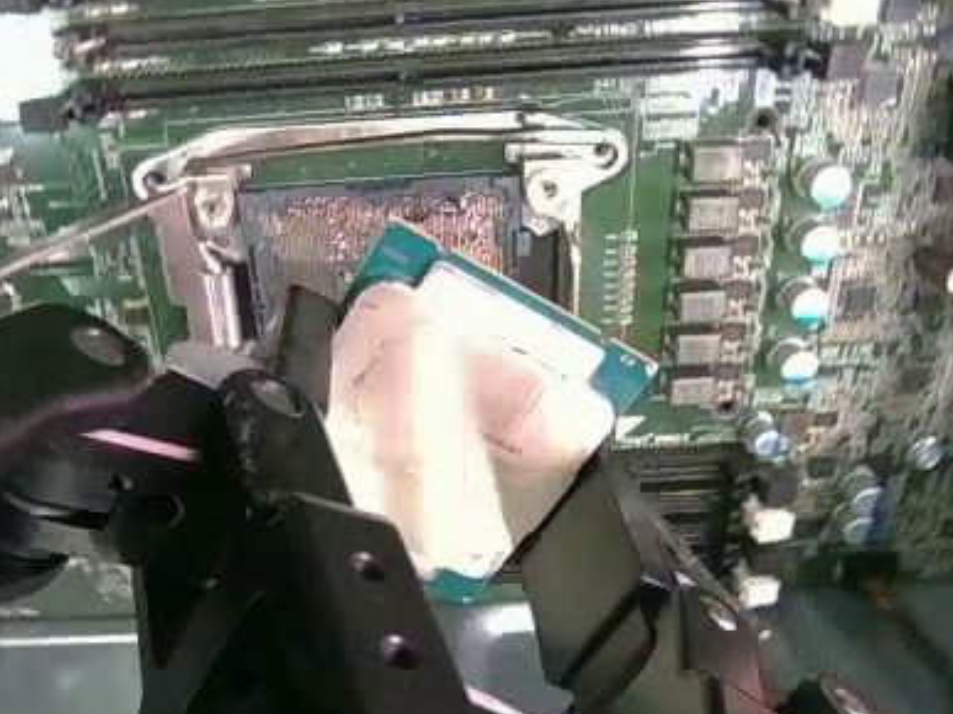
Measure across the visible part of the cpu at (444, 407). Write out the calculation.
Actual span ≈ 4.2 cm
Endpoints: (333, 333), (567, 489)
Span in pixels = √((567 - 333)² + (489 - 333)²) = 281 px
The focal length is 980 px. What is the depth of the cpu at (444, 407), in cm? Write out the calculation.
Distance = focal length · actual span / span in pixels = 980 · 4.2 / 281 = 14.6 cm
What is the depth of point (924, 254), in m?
0.208
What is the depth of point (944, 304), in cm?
21.7
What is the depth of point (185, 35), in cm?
18.8
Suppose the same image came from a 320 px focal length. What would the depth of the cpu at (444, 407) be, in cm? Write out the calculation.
Distance = focal length · actual span / span in pixels = 320 · 4.2 / 281 = 4.8 cm
